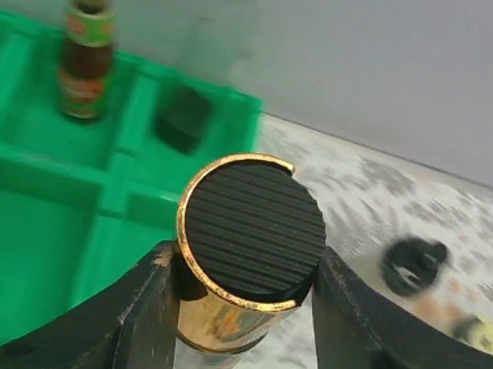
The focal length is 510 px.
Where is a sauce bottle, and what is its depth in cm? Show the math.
Location: (87, 42)
Edge pixels: (65, 36), (111, 40)
Size in pixels = √((111 − 65)² + (40 − 36)²) = 46 px
True size ≈ 3.9 cm
Distance = focal length × true size / size in pixels = 510 × 3.9 / 46 = 43.2 cm
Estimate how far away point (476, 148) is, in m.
0.66
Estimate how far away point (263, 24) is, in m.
0.52
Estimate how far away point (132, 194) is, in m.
0.45
